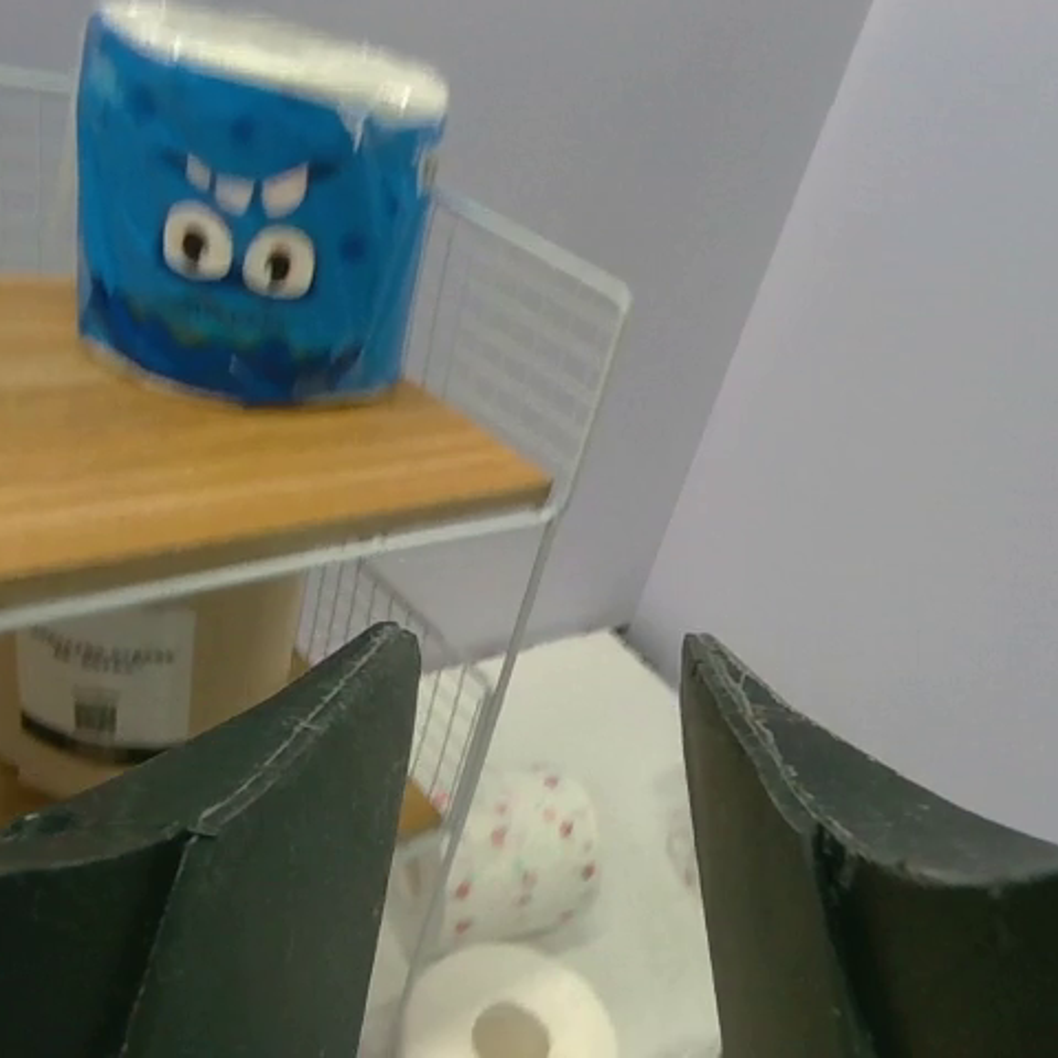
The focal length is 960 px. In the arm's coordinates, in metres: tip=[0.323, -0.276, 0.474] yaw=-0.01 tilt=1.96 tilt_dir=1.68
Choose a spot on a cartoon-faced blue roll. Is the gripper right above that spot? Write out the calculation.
Cartoon-faced blue roll: pixel (254, 122)
Where the gripper would land: (464, 876)
Offset right in the picture ≈ -0.101 m
Offset up in the picture ≈ 0.161 m
Picture right, in the arm's axes = (cos(yaw), sin(yaw)) = (cos(-0.01), sin(-0.01)) = (1.000, -0.010)
Picture up, in the arm's axes = (-sin(yaw), cos(yaw)) = (0.010, 1.000)
Move = offset right * picture right + offset up * picture up = -0.101 * (1.000, -0.010) + 0.161 * (0.010, 1.000) = (-0.099, 0.162) m
Target = tip + move = (0.323, -0.276) + (-0.099, 0.162) = (0.224, -0.114) m
Length of the move = sqrt((-0.099)^2 + 0.162^2) = 0.190 m
Lined up (within 0.02 m)? 0.190 >= 0.02, so no
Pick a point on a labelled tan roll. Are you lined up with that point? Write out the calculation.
Labelled tan roll: pixel (117, 682)
Where the gripper would land: (464, 876)
Offset right in the picture ≈ -0.113 m
Offset up in the picture ≈ 0.137 m
Picture right, in the arm's axes = (cos(yaw), sin(yaw)) = (cos(-0.01), sin(-0.01)) = (1.000, -0.010)
Picture up, in the arm's axes = (-sin(yaw), cos(yaw)) = (0.010, 1.000)
Move = offset right * picture right + offset up * picture up = -0.113 * (1.000, -0.010) + 0.137 * (0.010, 1.000) = (-0.112, 0.138) m
Target = tip + move = (0.323, -0.276) + (-0.112, 0.138) = (0.211, -0.138) m
Length of the move = sqrt((-0.112)^2 + 0.138^2) = 0.178 m
Lined up (within 0.02 m)? 0.178 >= 0.02, so no
